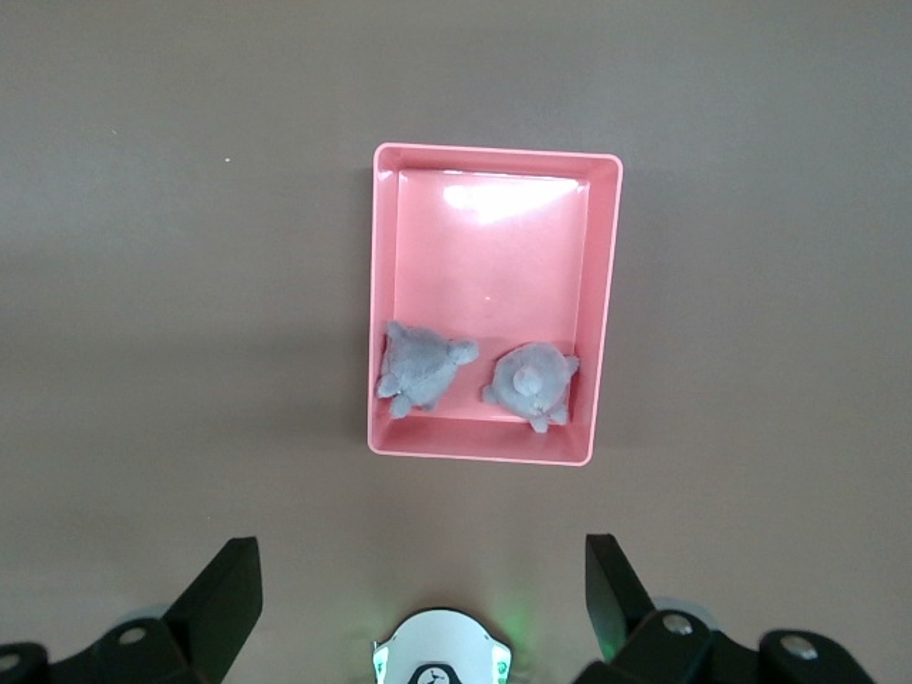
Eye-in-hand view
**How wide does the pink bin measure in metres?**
0.249 meters

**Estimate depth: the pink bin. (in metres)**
0.646 meters

